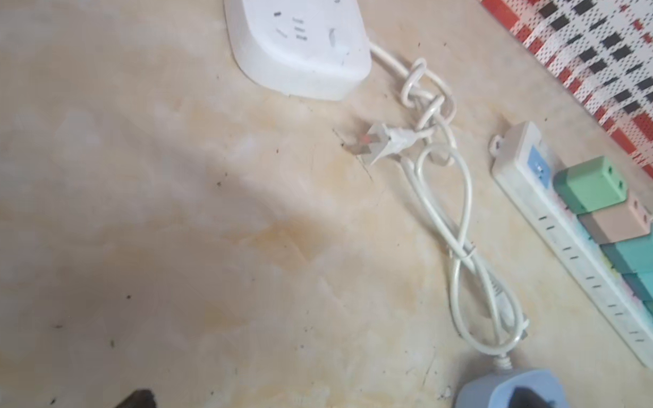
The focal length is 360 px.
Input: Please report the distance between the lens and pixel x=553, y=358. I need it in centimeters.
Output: 31.8cm.
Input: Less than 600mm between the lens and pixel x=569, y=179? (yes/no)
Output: Yes.
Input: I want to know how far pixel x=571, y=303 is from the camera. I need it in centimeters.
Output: 36.5cm.
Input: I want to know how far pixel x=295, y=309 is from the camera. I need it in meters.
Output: 0.202m.
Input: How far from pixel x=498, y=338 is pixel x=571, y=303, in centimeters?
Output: 14.2cm.
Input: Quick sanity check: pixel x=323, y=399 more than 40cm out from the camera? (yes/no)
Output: No.
